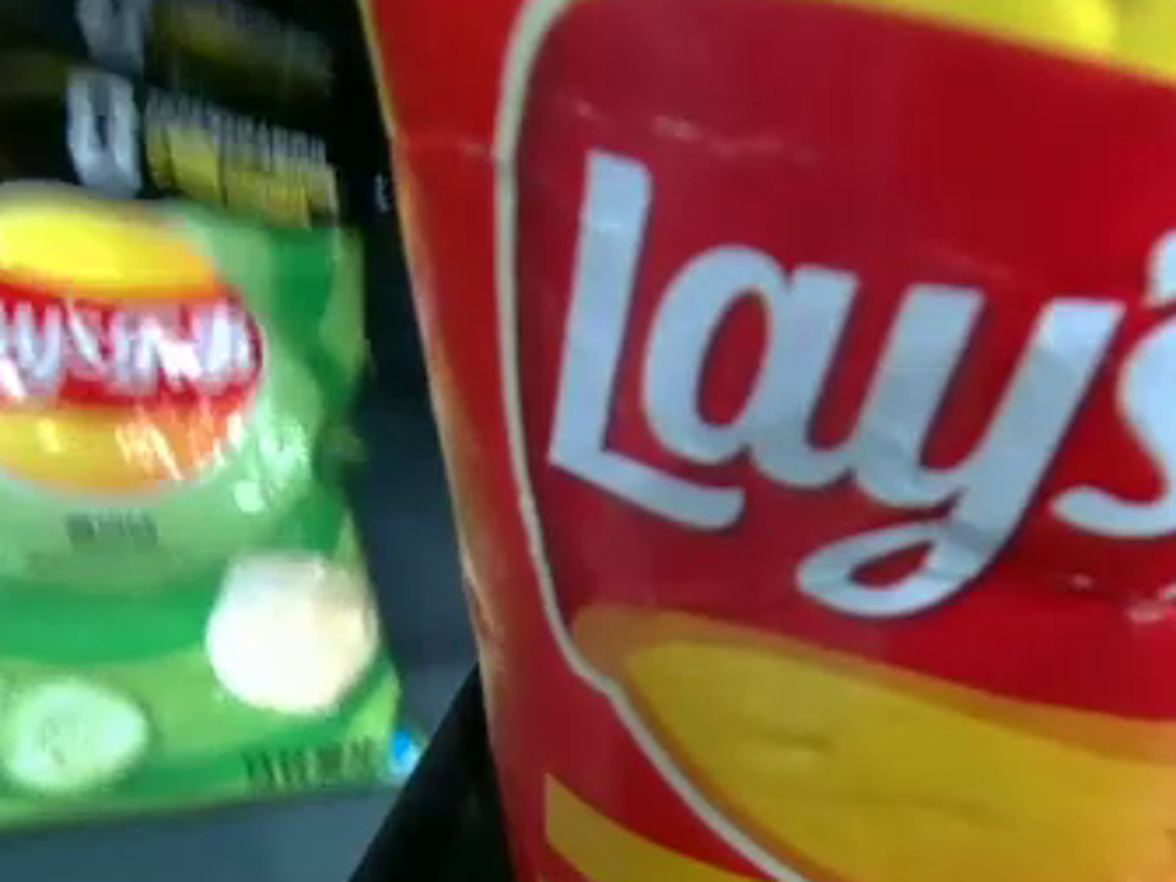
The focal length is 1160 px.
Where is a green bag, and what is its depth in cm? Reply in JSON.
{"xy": [110, 656], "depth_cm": 28.5}
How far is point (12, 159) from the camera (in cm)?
27.1
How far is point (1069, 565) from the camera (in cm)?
4.9
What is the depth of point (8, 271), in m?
0.268
